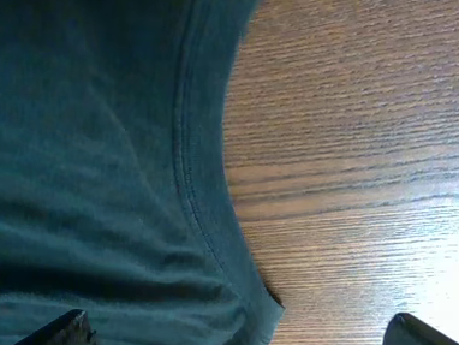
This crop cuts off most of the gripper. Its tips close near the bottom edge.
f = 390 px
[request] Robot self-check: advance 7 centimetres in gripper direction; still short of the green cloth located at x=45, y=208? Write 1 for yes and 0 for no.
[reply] 1
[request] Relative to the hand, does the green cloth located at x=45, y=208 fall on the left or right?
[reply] left
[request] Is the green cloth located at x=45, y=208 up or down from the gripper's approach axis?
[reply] down
